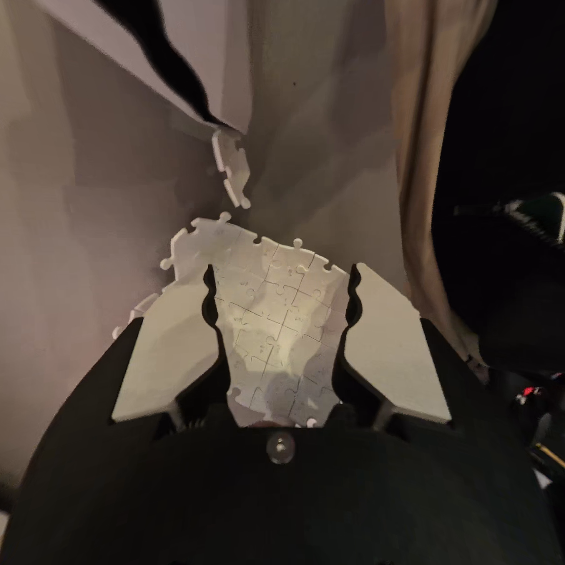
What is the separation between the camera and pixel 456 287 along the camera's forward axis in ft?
0.75

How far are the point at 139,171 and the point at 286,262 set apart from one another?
3.63 inches

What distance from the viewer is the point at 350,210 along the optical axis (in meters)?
0.17

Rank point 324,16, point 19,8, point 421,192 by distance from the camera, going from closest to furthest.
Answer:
1. point 19,8
2. point 324,16
3. point 421,192

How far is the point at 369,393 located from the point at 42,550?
7.0 cm

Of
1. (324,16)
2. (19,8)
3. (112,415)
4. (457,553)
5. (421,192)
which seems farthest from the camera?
(421,192)

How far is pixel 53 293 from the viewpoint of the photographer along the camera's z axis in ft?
0.41

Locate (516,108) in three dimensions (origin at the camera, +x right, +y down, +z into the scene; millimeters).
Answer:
(147, -109, 149)

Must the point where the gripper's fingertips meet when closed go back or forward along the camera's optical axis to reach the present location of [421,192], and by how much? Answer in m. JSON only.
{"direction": "forward", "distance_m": 0.060}

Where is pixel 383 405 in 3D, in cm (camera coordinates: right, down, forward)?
(2.6, 3.2, 6.1)

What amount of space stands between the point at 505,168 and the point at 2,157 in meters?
0.27

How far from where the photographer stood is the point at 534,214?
0.494 feet

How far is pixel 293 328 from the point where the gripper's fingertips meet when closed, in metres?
0.04

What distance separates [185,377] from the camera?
6.7 cm

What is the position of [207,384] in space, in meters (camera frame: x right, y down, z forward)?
(-0.021, 0.029, 0.067)

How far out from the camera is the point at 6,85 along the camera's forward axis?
3.67 inches

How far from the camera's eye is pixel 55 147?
10.5 cm

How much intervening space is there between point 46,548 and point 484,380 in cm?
171.9

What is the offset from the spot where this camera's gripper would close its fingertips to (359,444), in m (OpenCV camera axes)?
(0.016, 0.044, -0.093)

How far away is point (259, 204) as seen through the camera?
5.77 inches

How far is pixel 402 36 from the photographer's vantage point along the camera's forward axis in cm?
15.9

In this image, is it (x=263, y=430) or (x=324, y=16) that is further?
(x=324, y=16)

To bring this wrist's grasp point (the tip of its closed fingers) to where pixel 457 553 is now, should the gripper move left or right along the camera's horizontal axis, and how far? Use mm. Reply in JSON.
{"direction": "right", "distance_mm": 27}

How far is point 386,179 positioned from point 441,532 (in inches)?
7.29

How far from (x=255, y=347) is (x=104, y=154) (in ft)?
0.42

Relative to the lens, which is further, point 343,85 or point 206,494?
point 343,85

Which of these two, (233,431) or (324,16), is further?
(324,16)
